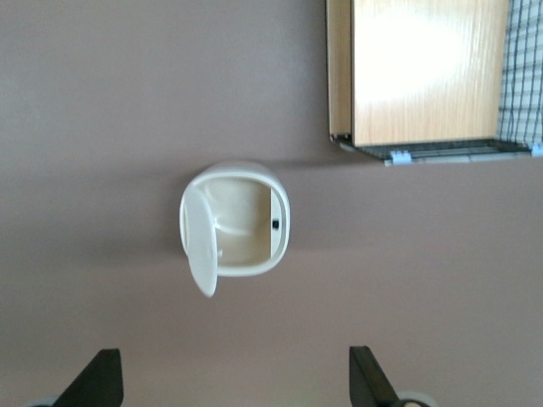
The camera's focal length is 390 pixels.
Looking at this photo, what's the depth of pixel 227,135, in millimetres? Use a full sentence.
In camera coordinates, pixel 227,135 has a depth of 568 millimeters.
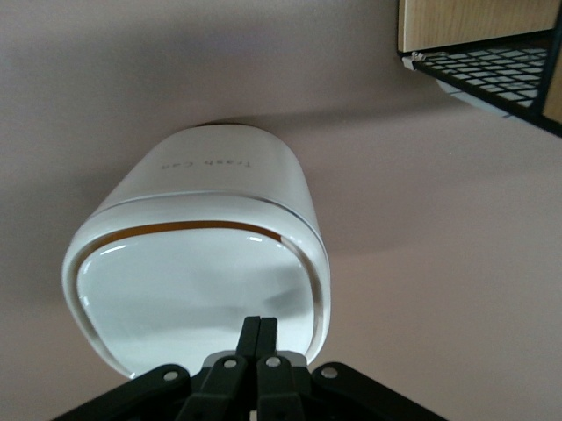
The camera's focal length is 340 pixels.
Looking at this photo, what's the depth of pixel 204,403, in millimetres? Use a full sentence.
In camera coordinates, pixel 204,403 has a depth of 82 millimeters.
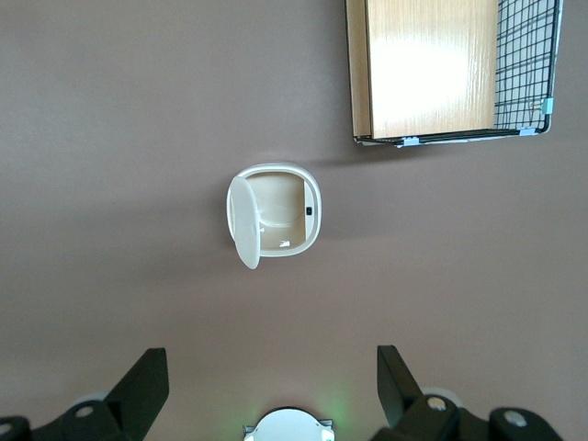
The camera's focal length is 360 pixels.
Looking at this photo, what's the depth of pixel 206,95, in millimetres? Use a full sentence.
In camera coordinates, pixel 206,95 has a depth of 587 millimeters.
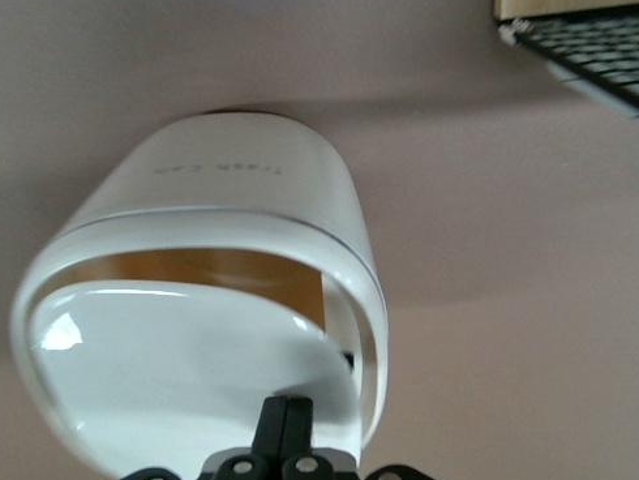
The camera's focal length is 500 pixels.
Looking at this photo, what's the depth of pixel 48,17, in millimetres? Use a full sentence.
In camera coordinates, pixel 48,17 has a depth of 239 millimeters.
